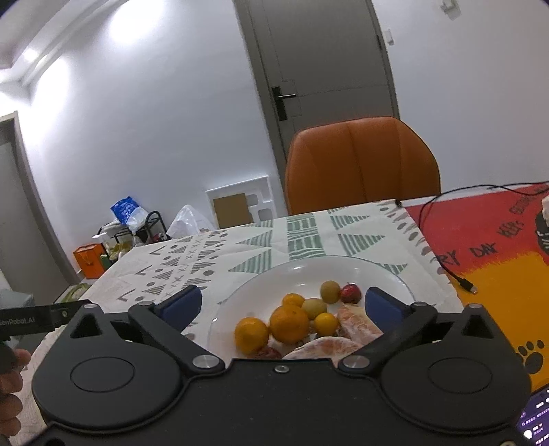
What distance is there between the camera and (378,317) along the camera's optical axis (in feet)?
0.36

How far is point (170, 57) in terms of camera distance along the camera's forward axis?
53.93 inches

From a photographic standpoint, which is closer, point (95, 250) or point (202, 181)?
point (202, 181)

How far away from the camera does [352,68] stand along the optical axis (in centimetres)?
137.0

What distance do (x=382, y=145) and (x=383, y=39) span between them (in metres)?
1.16

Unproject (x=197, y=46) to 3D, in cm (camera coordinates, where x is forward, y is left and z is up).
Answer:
(134.2, 56.6, 121.4)

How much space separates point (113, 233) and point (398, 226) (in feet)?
6.91

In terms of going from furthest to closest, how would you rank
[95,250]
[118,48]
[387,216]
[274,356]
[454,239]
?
[95,250]
[118,48]
[387,216]
[454,239]
[274,356]

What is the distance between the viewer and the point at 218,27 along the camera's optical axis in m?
1.28

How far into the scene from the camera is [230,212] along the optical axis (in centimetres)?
178.1

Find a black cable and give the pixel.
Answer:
(467, 284)

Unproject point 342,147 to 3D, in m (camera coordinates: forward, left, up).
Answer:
(0.733, -0.183, 0.239)

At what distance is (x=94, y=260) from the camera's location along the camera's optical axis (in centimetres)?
198.5

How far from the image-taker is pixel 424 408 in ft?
0.12

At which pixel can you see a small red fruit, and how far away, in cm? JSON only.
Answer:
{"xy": [350, 293], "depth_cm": 26.5}

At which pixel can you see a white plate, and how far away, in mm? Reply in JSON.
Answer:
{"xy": [274, 278], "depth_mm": 312}

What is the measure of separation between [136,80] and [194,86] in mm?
503

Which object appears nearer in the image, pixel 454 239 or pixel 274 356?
pixel 274 356

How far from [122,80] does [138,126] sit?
425 mm

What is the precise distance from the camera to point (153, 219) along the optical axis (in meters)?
1.85
